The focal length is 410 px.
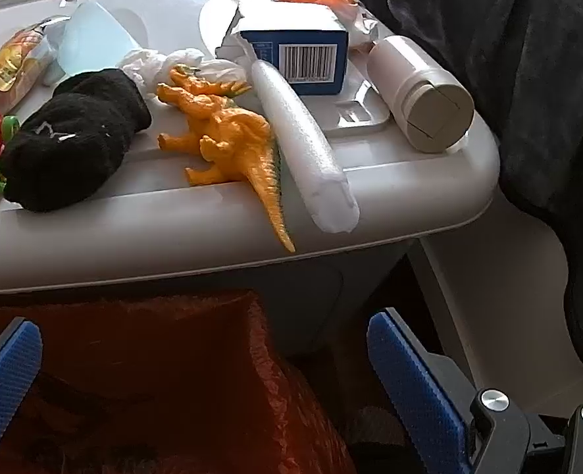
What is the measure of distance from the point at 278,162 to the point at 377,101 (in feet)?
0.399

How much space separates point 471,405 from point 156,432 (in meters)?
0.345

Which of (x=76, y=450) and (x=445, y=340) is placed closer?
(x=76, y=450)

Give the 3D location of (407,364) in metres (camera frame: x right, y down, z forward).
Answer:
(0.030, 0.031, 0.094)

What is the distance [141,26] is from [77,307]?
0.274 metres

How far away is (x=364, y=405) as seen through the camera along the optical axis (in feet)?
1.535

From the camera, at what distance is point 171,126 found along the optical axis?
0.726 ft

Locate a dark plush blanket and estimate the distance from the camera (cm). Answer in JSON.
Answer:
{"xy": [496, 12], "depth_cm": 27.1}

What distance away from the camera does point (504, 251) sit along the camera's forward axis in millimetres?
347

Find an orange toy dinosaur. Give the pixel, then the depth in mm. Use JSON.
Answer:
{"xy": [227, 139], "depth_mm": 186}

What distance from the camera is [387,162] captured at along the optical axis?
0.233m

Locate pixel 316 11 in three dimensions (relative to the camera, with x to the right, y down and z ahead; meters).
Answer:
(0.024, -0.157, 0.254)

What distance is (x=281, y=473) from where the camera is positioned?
16.8cm

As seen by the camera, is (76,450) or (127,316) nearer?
(127,316)

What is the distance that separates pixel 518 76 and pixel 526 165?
0.068 m

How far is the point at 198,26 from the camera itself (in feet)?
1.084

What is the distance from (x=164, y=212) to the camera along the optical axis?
0.181 meters

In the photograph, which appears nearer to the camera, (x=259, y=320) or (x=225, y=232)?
(x=225, y=232)

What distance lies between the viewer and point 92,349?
0.222 metres
